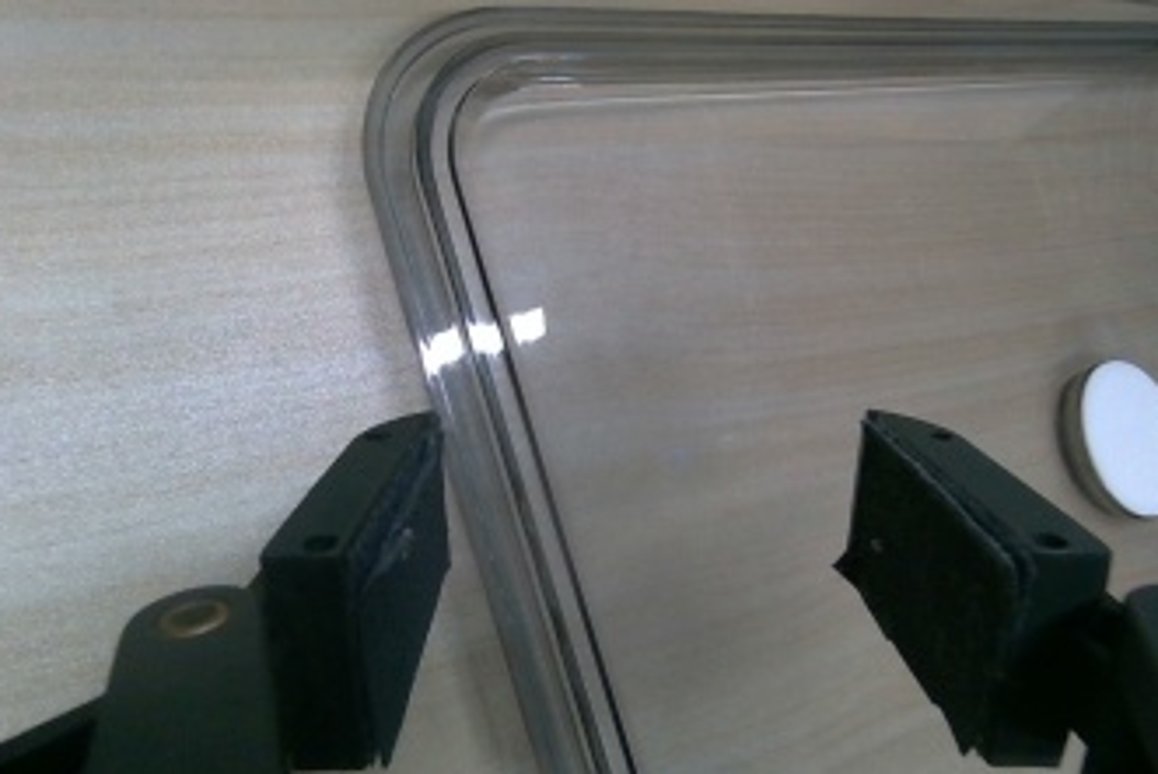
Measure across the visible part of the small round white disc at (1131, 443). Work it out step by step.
Actual size ≈ 3.5 cm
Endpoints: (1104, 367), (1157, 515)
Apparent size = √((1157 - 1104)² + (515 - 367)²) = 157 px
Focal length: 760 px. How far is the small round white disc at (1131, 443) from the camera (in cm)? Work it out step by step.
Distance from the camera = focal length × actual size / apparent size = 760 × 3.5 / 157 = 16.9 cm
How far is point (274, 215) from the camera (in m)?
0.105
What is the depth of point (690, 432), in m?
0.126
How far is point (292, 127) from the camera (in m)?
0.108
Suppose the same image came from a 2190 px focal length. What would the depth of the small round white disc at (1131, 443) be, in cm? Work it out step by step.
Distance from the camera = focal length × actual size / apparent size = 2190 × 3.5 / 157 = 48.8 cm
